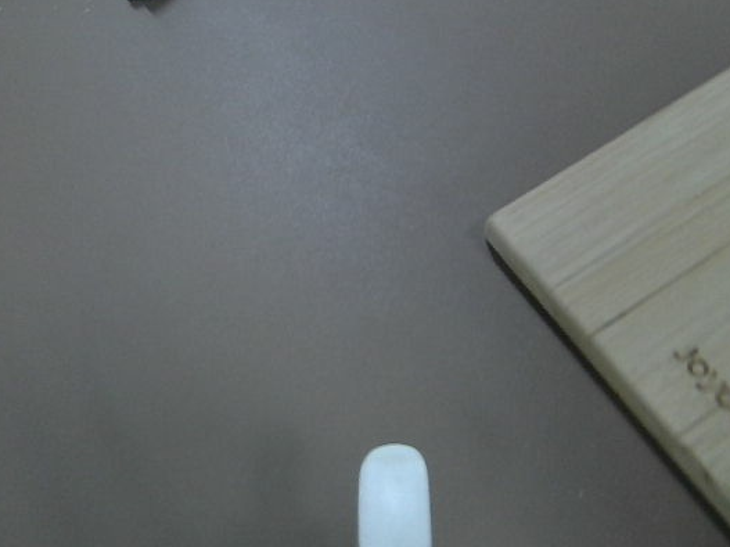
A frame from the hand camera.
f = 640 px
Q1. Which of these two is further from the camera: the surface at column 64, row 432, the surface at column 381, row 7? Return JSON.
A1. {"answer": "surface at column 381, row 7"}

Q2. how far apart the surface at column 175, row 132 and the surface at column 306, row 501
(in cm) Return JSON.
A2. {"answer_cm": 19}

Q3. Can you tell how far the surface at column 353, row 104 is from the camera? (in cm) Return JSON.
A3. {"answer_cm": 32}

